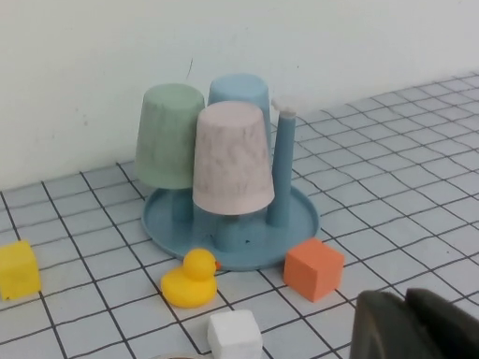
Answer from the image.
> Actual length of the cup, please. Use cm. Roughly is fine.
10
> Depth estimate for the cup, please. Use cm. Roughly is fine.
49
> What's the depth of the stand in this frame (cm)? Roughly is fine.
61
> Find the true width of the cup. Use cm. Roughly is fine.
7
